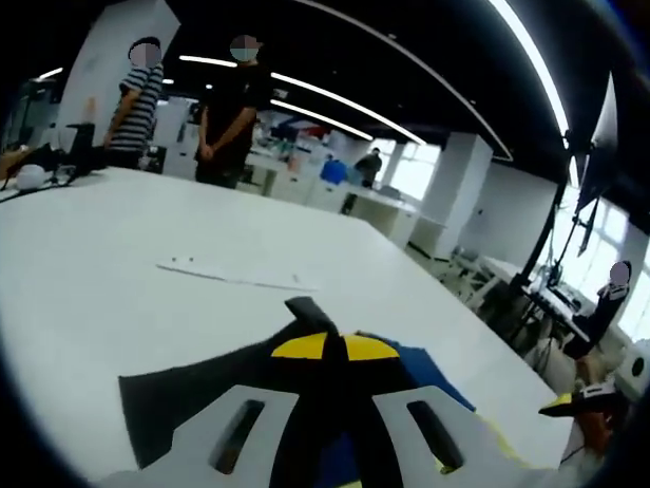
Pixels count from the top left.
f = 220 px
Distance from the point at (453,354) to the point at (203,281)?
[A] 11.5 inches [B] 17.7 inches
[B] 17.7 inches
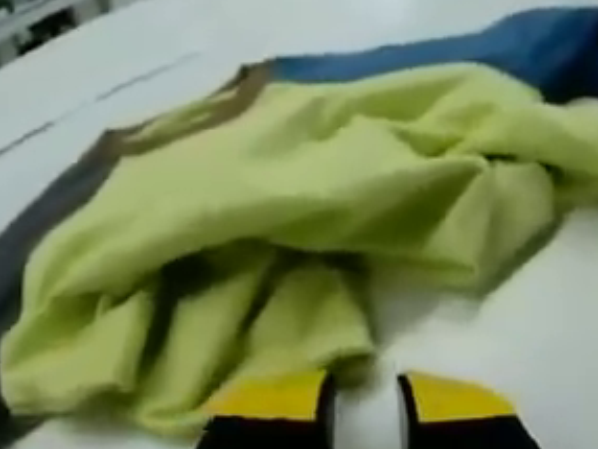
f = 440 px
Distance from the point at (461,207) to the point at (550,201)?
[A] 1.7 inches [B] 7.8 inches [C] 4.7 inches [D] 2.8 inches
[A] 1.7 inches
